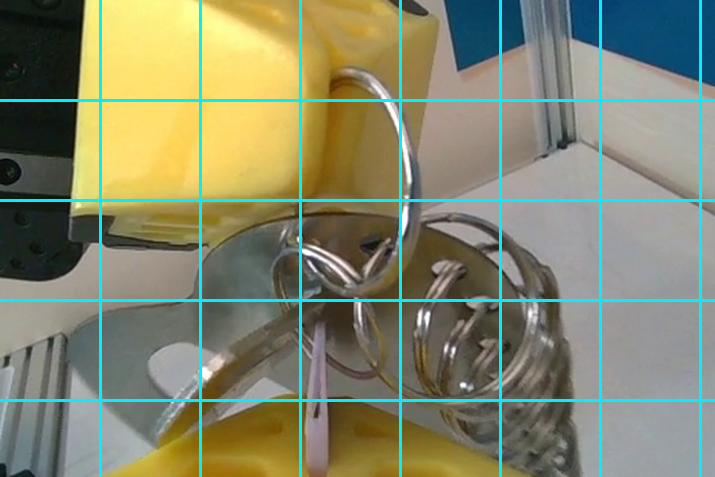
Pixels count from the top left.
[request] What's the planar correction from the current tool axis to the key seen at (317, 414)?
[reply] That's 1 millimeter to the left and 18 millimeters up.
